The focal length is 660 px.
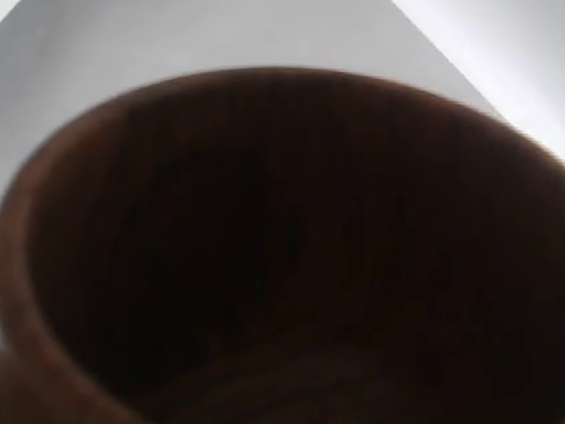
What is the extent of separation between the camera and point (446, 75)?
1.204ft

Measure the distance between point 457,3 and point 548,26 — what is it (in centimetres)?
4.6

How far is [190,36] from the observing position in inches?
15.02

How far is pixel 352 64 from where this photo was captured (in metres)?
0.374

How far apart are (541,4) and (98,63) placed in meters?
0.245

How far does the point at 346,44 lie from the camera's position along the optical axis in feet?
1.223

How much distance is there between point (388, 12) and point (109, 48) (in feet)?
0.538

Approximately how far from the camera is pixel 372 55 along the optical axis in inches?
14.63

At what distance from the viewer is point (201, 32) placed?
0.381 meters

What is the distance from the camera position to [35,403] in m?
0.064

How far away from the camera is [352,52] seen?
373mm

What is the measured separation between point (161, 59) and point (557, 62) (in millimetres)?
217

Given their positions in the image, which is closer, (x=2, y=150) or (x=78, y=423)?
(x=78, y=423)

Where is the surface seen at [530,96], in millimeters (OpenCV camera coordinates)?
(129, -60, 343)

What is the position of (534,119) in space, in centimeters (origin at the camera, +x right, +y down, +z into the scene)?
(13.3, -4.9, 34.8)

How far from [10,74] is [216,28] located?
0.412 feet

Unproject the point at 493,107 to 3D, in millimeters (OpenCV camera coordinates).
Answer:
(115, -57, 358)

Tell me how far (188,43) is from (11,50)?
10.5 cm

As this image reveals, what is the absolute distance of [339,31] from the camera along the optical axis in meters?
0.372
